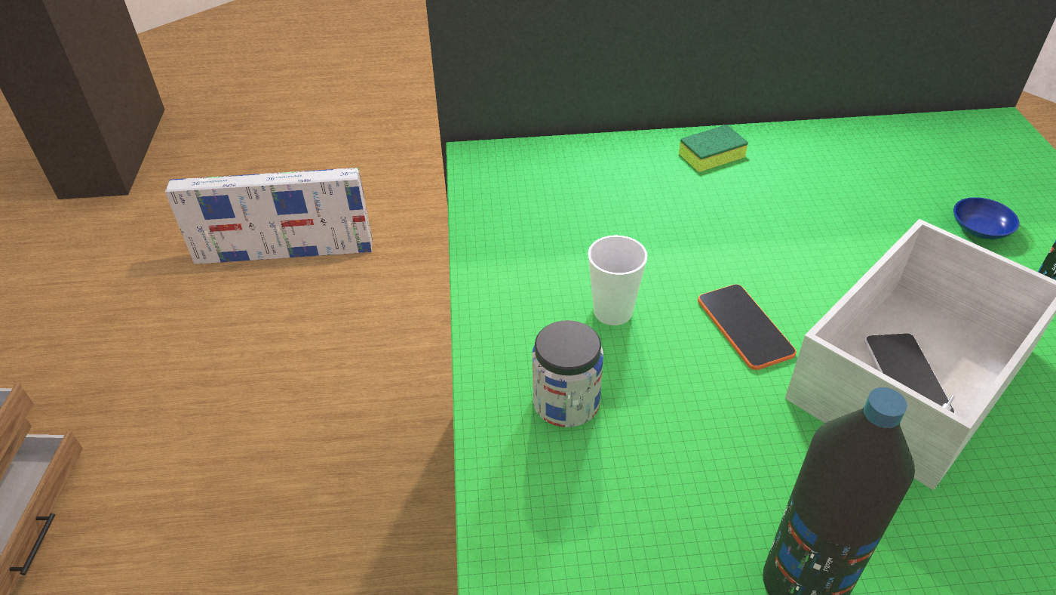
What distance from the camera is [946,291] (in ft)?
3.794

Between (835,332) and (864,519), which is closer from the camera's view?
(864,519)

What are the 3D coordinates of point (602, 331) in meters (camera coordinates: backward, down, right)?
(-1.159, 0.048, 0.104)

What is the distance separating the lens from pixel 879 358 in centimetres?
110.1

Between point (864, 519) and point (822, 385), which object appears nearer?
point (864, 519)

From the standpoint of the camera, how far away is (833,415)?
40.27 inches

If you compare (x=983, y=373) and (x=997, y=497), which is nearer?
(x=997, y=497)

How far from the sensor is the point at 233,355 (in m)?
2.147

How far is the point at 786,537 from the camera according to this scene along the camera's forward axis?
80.9cm

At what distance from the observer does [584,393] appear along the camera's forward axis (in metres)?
0.996

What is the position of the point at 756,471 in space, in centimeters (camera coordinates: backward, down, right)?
(-99.1, 20.9, 27.4)

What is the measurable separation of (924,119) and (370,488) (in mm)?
1366

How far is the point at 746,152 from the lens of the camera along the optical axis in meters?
1.465

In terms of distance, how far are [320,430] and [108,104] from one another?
1.341 meters

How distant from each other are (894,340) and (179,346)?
1.763m

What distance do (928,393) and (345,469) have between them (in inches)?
50.42

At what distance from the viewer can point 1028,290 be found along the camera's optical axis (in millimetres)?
1070
